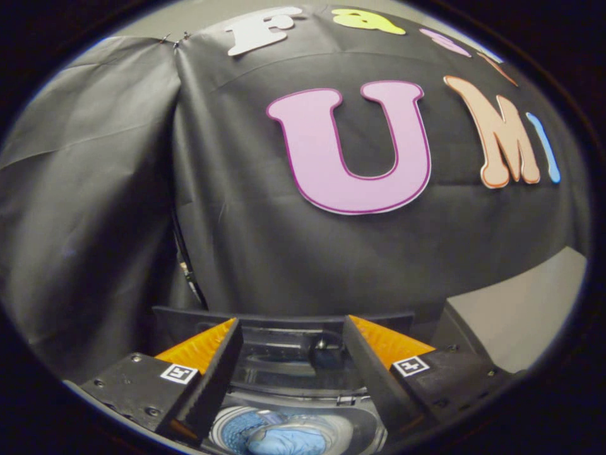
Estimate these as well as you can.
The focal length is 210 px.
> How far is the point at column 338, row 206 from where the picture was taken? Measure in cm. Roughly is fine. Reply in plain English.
From the lens, the point at column 338, row 206 is about 36 centimeters away.
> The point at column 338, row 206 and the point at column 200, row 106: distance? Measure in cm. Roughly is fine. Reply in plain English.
The point at column 338, row 206 and the point at column 200, row 106 are 40 centimeters apart.
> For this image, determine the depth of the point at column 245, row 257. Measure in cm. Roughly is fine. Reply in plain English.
From the lens, the point at column 245, row 257 is about 41 centimeters away.
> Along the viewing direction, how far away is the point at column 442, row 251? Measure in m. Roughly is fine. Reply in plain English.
From the lens, the point at column 442, row 251 is about 0.33 meters away.
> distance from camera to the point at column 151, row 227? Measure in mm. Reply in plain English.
The point at column 151, row 227 has a depth from the camera of 330 millimeters.
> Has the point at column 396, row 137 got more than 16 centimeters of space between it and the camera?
Yes.
